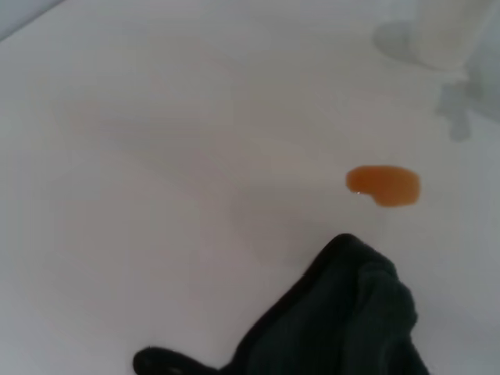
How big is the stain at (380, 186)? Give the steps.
True size ≈ 4.9 cm
Endpoints: (348, 186), (419, 186)
Size in the image = 419 − 348 = 71 px
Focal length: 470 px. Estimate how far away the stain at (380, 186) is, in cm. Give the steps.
Distance from the camera = focal length × true size ÷ size in the image = 470 × 4.9 ÷ 71 = 32.4 cm
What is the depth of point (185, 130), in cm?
35.0
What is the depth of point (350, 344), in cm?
23.6
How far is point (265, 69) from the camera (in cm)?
39.9
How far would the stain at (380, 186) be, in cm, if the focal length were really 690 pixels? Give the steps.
Distance from the camera = focal length × true size ÷ size in the image = 690 × 4.9 ÷ 71 = 47.6 cm
